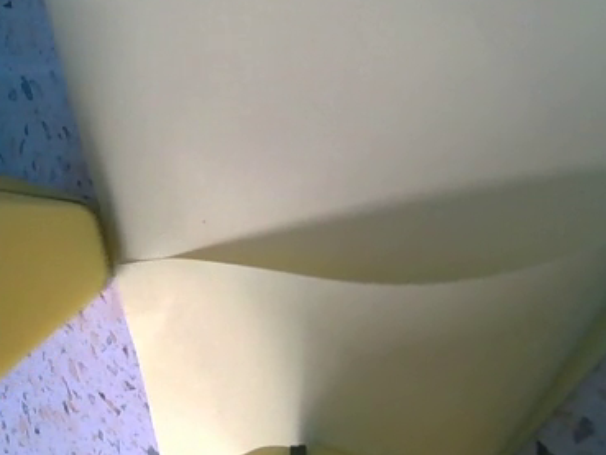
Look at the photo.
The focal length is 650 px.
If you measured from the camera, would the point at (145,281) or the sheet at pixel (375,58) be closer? The sheet at pixel (375,58).
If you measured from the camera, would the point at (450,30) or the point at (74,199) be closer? The point at (450,30).
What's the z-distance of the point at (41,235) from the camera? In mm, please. 96 millimeters.
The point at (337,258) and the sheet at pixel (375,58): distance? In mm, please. 25 millimeters.
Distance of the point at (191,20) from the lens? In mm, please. 91 millimeters.
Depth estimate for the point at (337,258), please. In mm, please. 82 millimeters.
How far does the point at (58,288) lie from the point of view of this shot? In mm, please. 99 millimeters.
